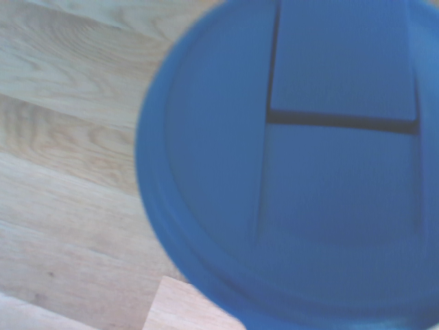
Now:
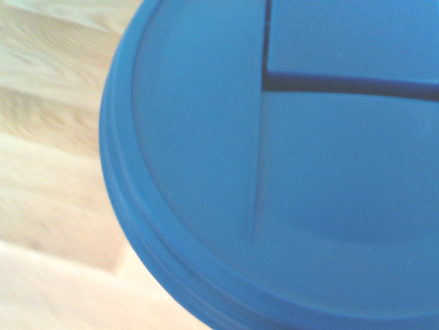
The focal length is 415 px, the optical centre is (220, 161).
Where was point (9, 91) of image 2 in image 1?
[13, 103]
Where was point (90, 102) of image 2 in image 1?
[108, 117]
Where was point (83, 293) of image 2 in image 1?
out of view
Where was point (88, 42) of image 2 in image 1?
[106, 42]
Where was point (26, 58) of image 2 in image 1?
[34, 63]
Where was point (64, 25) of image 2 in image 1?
[79, 22]
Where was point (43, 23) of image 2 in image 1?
[55, 20]
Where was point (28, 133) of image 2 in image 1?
[34, 155]
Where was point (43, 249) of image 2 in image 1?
[49, 302]
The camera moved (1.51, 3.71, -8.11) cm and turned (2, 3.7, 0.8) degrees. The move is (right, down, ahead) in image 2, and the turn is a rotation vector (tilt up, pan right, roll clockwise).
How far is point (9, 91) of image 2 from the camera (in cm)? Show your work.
In image 1: (13, 103)
Lens distortion: small
Corrected for the turn = (13, 103) rotated by (-2, -3.7, -0.8) degrees = (-21, 119)
Disparity in x = -21 - 9 = -30 px
Pixels from centre = -21 - 220 = -241 px
Depth = (focal length * move right - pixels from centre * move ahead) / disparity = (415 * 1.51 - (-241) * (-8.11)) / (-30) = (626.65 - 1954.51) / (-30) = -1327.86 / (-30) = 44.3 cm
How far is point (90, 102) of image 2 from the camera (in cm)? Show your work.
In image 1: (108, 117)
Lens distortion: small
Corrected for the turn = (108, 117) rotated by (-2, -3.7, -0.8) degrees = (79, 133)
Disparity in y = 133 - 102 = 31 px
Pixels from centre = 133 - 161 = -28 px
Depth = (focal length * move down - pixels from centre * move ahead) / disparity = (415 * 3.71 - (-28) * (-8.11)) / 31 = (1539.65 - 227.08) / 31 = 1312.57 / 31 = 42.3 cm
